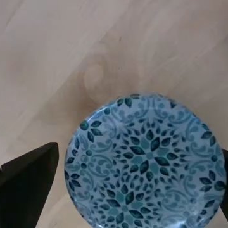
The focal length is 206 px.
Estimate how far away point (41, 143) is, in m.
0.125
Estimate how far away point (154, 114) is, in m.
0.077
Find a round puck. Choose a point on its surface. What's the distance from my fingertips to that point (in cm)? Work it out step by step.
Where the fingertips would meet: at (128, 152), depth ≈ 11.0 cm
Round puck: at (145, 161), depth ≈ 8.1 cm
Forward = object depth − fingertip depth = 8.1 − 11.0 = -2.9 cm
Right of the fingertips ≈ 0.4 cm
Down from the fingertips ≈ -0.1 cm
Distance = √(forward² + right² + down²) = √((-2.9)² + 0.4² + (-0.1)²) = 2.9 cm
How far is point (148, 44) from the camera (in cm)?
10.4
